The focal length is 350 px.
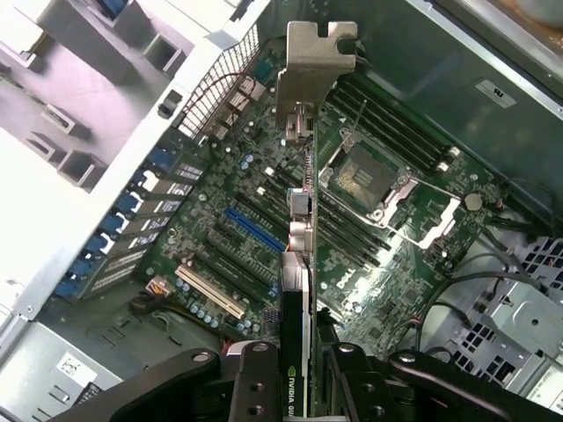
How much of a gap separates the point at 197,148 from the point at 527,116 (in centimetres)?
29.2

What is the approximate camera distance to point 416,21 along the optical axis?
0.796 ft

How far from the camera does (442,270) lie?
1.258 feet

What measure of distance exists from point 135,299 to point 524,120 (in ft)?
1.222

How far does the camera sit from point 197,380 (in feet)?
0.323

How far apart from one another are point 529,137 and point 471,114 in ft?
0.165

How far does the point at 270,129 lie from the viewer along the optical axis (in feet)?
1.239

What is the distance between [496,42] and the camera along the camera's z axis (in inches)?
8.94

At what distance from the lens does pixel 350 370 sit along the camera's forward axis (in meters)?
0.098

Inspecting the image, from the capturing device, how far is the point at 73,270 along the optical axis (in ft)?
0.843

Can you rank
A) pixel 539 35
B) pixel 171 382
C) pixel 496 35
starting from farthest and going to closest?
pixel 539 35 > pixel 496 35 > pixel 171 382

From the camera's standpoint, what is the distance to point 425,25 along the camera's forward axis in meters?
0.241

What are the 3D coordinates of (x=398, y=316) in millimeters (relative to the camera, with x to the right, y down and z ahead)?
(132, 113, 385)

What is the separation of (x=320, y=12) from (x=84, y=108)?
0.910 feet

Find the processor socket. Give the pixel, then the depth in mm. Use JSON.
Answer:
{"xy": [365, 176], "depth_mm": 378}

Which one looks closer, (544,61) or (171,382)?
(171,382)

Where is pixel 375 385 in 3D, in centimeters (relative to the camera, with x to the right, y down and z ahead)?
(2.4, 4.3, 8.7)

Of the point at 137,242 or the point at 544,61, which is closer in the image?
the point at 137,242
